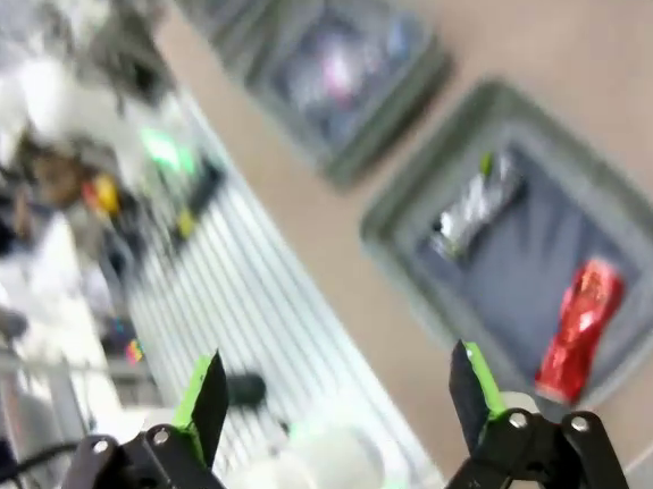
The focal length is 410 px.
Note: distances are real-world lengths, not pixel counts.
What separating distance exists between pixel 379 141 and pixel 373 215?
0.360ft

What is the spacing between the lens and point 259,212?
31.53 inches

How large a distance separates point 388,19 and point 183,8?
0.537m

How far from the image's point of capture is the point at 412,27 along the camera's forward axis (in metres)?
0.459

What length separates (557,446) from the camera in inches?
3.43

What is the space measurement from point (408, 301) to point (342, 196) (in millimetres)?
195

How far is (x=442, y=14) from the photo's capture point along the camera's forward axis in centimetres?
49.9

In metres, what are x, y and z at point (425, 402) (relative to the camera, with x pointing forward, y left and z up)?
(0.426, -0.109, -0.173)

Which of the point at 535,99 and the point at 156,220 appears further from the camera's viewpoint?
the point at 156,220

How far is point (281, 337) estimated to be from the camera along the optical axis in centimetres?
72.0

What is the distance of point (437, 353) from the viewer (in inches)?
17.00

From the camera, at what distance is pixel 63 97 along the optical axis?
65.8cm

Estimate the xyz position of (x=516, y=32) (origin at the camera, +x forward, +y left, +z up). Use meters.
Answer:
(0.442, -0.242, 0.269)

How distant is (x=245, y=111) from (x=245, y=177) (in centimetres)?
12.1

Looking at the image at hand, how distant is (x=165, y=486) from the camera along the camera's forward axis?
8.5 centimetres

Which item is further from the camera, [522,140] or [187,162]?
[187,162]
